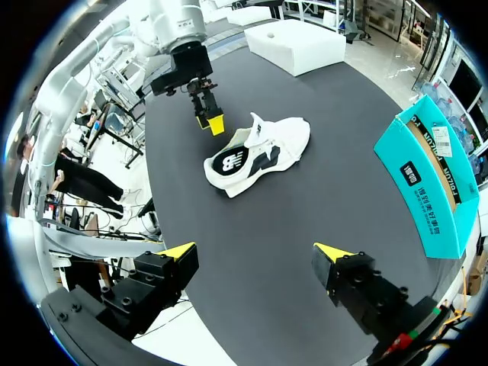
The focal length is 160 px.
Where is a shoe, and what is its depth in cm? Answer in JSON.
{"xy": [259, 152], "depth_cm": 34.2}
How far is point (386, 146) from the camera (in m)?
0.305
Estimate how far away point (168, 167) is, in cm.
50.3
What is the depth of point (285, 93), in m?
0.481
